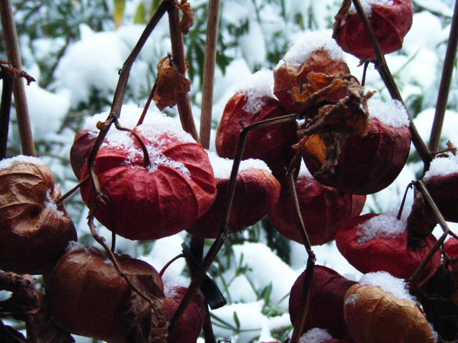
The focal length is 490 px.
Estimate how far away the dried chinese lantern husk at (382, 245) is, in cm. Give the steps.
Edge pixels: (336, 235), (441, 258)
Physical size: about 6.8 cm
Apparent size = sqrt((441 - 336)^2 + (258 - 235)^2) = 107 px
Depth = focal length * physical size / apparent size = 490 * 6.8 / 107 = 31.1 cm
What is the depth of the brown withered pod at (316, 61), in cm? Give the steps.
Edge pixels: (301, 36), (301, 110)
Physical size: about 4.8 cm
Apparent size = 110 - 36 = 74 px
Depth = focal length * physical size / apparent size = 490 * 4.8 / 74 = 31.8 cm
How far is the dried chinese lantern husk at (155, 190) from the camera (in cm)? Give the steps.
Edge pixels: (96, 177), (215, 178)
Physical size: about 6.2 cm
Apparent size = sqrt((215 - 96)^2 + (178 - 177)^2) = 119 px
Depth = focal length * physical size / apparent size = 490 * 6.2 / 119 = 25.5 cm
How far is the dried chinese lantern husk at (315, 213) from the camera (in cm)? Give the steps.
Edge pixels: (281, 185), (360, 213)
Physical size: about 5.9 cm
Apparent size = sqrt((360 - 281)^2 + (213 - 185)^2) = 84 px
Depth = focal length * physical size / apparent size = 490 * 5.9 / 84 = 34.4 cm
